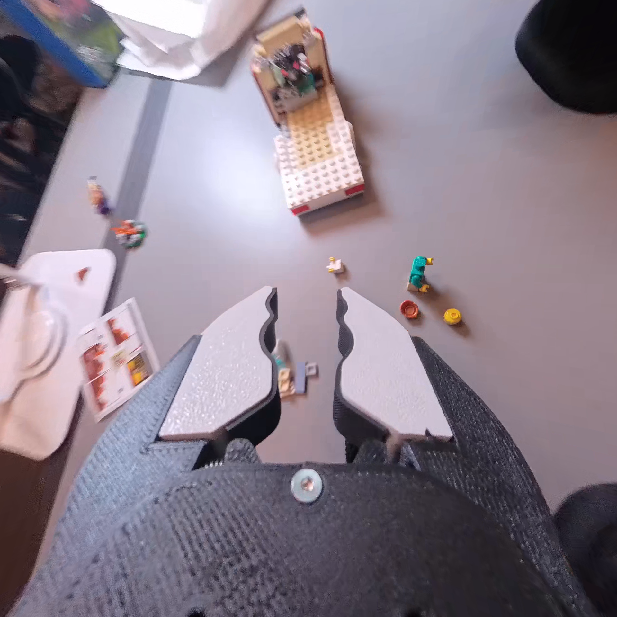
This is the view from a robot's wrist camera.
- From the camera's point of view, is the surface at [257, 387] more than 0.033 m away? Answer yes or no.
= Yes.
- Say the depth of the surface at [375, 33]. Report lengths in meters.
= 0.266
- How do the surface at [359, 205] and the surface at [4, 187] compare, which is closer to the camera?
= surface at [359, 205]
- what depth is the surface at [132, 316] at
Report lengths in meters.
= 0.272
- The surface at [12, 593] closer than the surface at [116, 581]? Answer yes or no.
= No.
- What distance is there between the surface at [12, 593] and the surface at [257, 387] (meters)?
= 0.381
